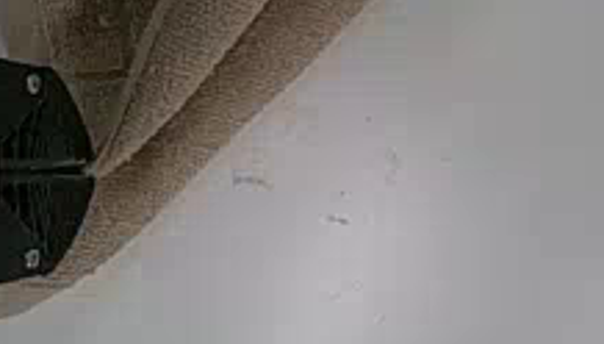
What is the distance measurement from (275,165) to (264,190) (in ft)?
0.039

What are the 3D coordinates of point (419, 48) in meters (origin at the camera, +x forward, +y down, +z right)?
(0.266, -0.055, 0.052)

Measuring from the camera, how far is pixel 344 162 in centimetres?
27.0

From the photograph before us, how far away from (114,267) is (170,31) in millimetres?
105

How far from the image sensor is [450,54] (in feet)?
0.895

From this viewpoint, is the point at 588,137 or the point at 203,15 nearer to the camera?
the point at 203,15

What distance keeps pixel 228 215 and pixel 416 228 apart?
9.8cm

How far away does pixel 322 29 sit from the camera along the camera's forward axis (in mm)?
218

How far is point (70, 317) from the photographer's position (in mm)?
245

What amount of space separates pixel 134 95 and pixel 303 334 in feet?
0.496

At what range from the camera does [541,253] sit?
0.339 metres

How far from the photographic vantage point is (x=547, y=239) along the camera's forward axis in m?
0.337

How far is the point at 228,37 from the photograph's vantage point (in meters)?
0.193

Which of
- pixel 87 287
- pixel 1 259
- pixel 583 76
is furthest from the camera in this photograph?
pixel 583 76

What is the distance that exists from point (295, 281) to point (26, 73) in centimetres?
15.7

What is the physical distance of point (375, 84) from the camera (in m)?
0.263

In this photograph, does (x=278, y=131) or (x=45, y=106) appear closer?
(x=45, y=106)

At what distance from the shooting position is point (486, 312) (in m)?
0.338

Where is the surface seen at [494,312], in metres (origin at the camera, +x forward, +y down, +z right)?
(0.340, 0.079, 0.108)

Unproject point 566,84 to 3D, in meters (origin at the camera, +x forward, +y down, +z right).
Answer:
(0.305, -0.044, 0.134)

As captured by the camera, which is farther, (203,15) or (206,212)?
(206,212)

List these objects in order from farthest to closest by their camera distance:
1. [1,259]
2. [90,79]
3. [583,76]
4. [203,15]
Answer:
[583,76] > [90,79] > [203,15] > [1,259]

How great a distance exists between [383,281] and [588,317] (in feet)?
0.519
